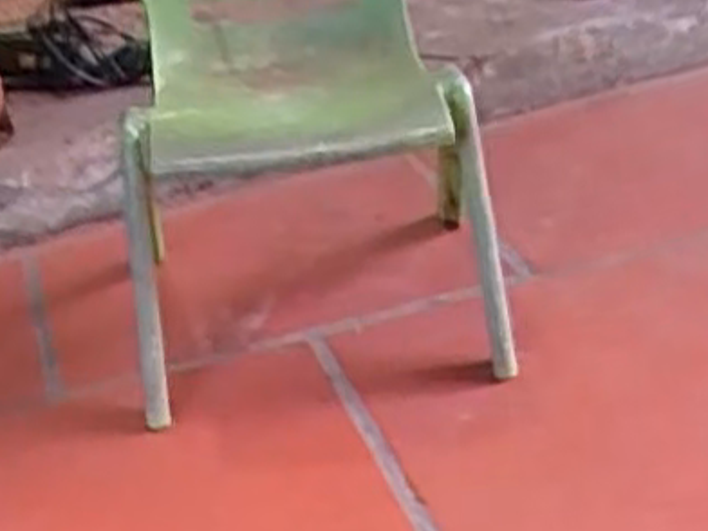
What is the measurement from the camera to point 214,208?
1.46 metres

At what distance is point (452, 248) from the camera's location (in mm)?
1363

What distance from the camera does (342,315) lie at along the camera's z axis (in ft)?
4.29

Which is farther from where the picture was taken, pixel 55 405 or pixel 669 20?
pixel 669 20

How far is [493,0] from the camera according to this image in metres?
2.08

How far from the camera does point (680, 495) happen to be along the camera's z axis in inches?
39.08

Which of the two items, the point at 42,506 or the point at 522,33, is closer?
the point at 42,506

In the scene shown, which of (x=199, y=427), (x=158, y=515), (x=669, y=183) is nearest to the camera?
(x=158, y=515)

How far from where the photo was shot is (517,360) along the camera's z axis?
1185 mm

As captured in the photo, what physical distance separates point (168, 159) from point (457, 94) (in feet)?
0.89

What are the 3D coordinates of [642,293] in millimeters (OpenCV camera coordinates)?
(293, 28, 1248)

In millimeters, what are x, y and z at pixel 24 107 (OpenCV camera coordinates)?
(-443, -212, 1610)

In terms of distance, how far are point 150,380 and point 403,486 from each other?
0.26 metres

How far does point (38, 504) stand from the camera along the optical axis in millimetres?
1032

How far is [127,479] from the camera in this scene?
3.419ft

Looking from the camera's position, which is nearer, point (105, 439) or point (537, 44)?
point (105, 439)

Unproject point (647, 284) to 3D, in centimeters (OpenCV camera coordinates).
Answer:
(30.0, 1.9, 125.3)

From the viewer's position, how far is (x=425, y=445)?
1.09 m

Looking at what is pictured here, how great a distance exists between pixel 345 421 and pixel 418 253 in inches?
11.45

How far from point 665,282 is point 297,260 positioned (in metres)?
0.45

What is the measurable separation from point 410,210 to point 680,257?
0.34 metres

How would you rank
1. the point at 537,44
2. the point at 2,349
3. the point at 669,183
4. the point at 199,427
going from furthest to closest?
1. the point at 537,44
2. the point at 669,183
3. the point at 2,349
4. the point at 199,427

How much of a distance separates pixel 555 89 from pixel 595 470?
838mm
